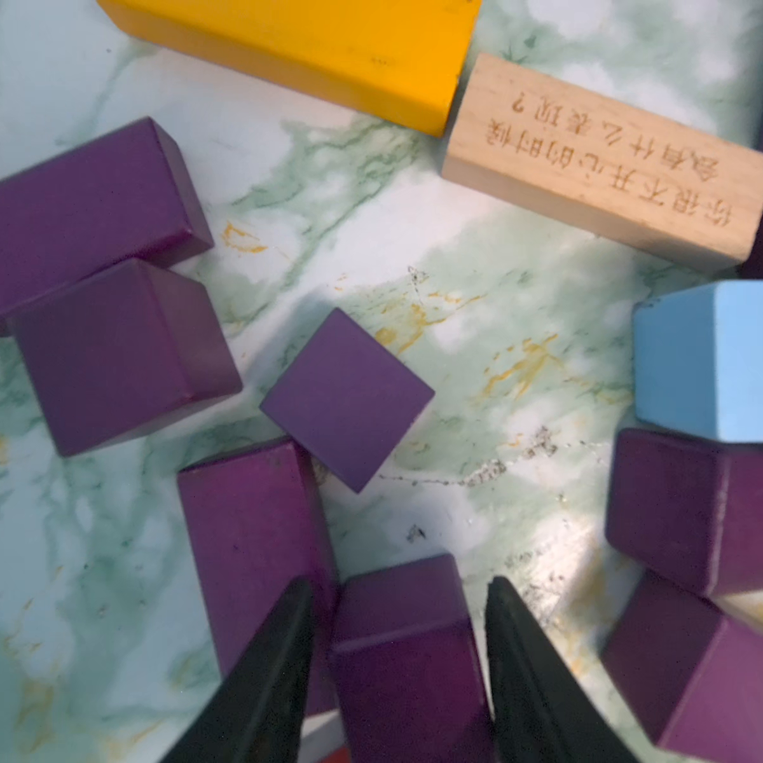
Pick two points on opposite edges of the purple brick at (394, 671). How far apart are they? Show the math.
True size ≈ 2.8 cm
Edges: (334, 683), (478, 656)
Size in pixels = √((478 − 334)² + (683 − 656)²) = 147 px
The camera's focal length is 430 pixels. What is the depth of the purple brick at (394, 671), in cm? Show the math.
Depth = focal length × true size ÷ size in pixels = 430 × 2.8 ÷ 147 = 8.2 cm
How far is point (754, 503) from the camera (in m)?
0.10
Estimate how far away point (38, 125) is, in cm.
11.5
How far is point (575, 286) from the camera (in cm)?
11.5
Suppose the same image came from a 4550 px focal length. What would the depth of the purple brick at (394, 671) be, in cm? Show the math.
Depth = focal length × true size ÷ size in pixels = 4550 × 2.8 ÷ 147 = 86.7 cm
